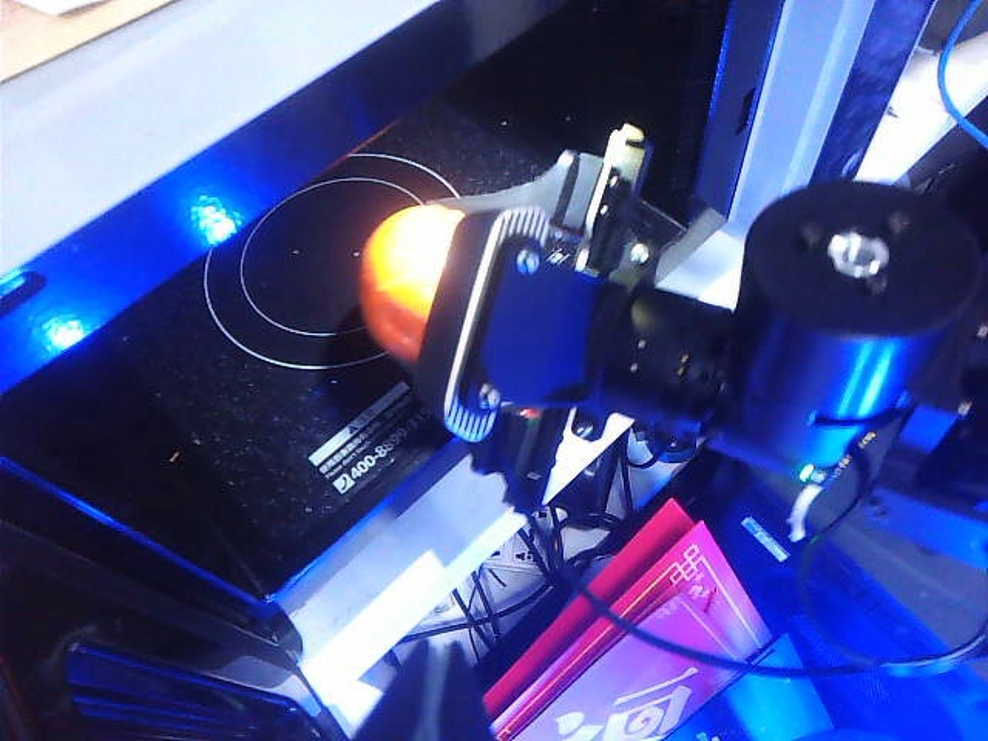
**Question:** What's the spacing between the jaw tips and the small shiny orange seen at <406, 250>? Give it in cm. No need to be exact. Just the number.
**Answer:** 24

